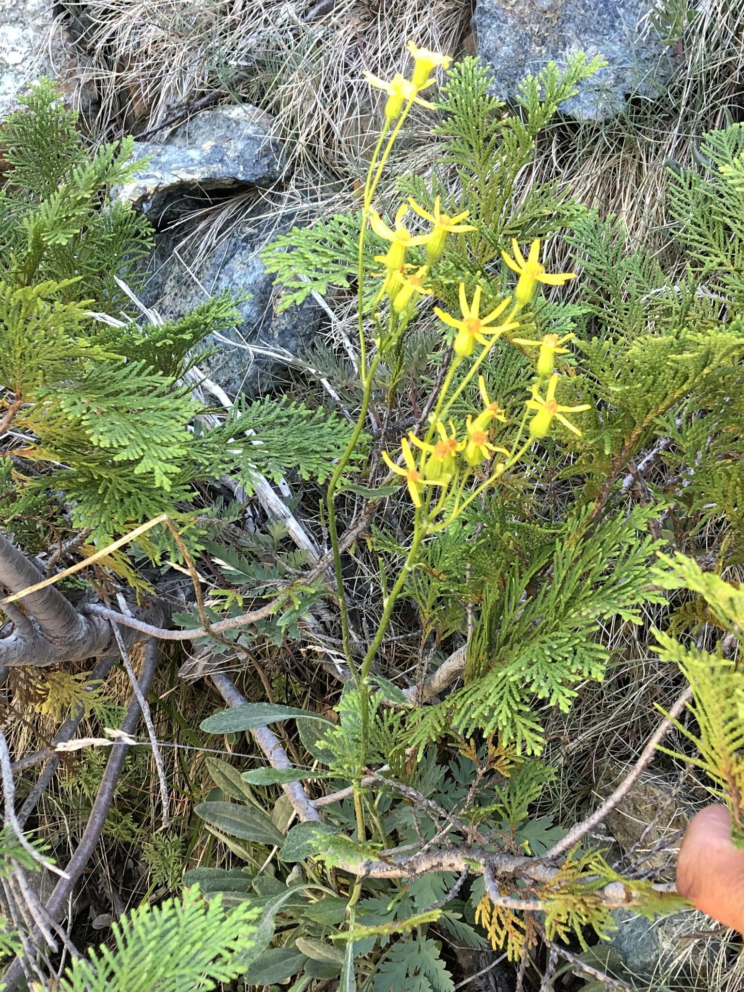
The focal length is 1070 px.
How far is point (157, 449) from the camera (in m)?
0.343
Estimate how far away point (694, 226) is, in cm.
41.8
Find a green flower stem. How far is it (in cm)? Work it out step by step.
Pixel: (332, 506)
Endpoints: (349, 667), (376, 354)
Span in pixels = sqrt((376 - 349)**2 + (667 - 354)**2) = 314 px
True span ~ 9.3 cm
Distance = focal length * true span / span in pixels = 1070 * 9.3 / 314 = 31.7 cm
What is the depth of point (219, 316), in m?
0.408
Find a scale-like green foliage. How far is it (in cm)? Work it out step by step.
Pixel: (546, 632)
Endpoints: (423, 747), (647, 511)
Span in pixels = sqrt((647 - 423)**2 + (747 - 511)**2) = 325 px
True span ~ 10.7 cm
Distance = focal length * true span / span in pixels = 1070 * 10.7 / 325 = 35.2 cm
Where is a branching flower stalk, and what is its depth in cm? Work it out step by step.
Pixel: (475, 335)
Endpoints: (350, 913), (445, 62)
Span in pixels = sqrt((445 - 350)**2 + (913 - 62)**2) = 856 px
True span ~ 24.9 cm
Distance = focal length * true span / span in pixels = 1070 * 24.9 / 856 = 31.1 cm
